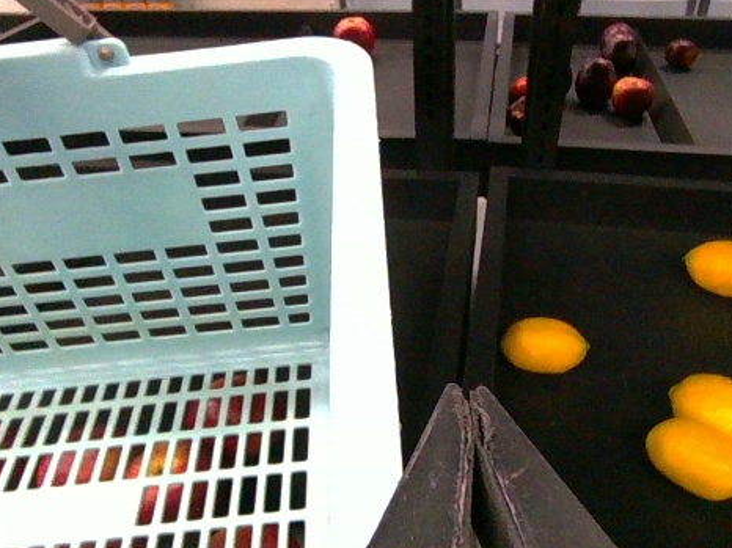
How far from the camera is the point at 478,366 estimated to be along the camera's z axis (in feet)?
1.863

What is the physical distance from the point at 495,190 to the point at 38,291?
564 mm

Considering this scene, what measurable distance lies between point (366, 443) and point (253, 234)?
0.713 feet

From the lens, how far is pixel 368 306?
0.186 metres

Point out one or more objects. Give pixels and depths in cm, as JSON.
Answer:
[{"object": "basket", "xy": [150, 198], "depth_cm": 34.0}, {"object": "lemon", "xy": [728, 269], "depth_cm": 69.5}]

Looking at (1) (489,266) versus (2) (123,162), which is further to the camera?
(1) (489,266)

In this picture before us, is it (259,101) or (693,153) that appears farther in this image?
(693,153)

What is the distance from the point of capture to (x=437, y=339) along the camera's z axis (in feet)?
1.976

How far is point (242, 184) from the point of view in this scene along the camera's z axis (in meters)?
0.330

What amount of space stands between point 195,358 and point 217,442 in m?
0.065

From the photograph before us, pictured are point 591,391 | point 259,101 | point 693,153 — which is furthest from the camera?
point 693,153

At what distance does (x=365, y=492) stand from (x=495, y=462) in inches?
2.69

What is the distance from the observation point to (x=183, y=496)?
0.344 m

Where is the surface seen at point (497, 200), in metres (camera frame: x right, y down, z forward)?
(0.167, -0.094, 0.785)

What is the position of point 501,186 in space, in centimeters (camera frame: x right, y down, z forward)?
(17.9, -11.6, 80.9)

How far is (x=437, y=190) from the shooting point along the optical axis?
84.5cm

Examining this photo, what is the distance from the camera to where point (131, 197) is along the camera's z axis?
1.116 feet

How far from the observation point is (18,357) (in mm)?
411
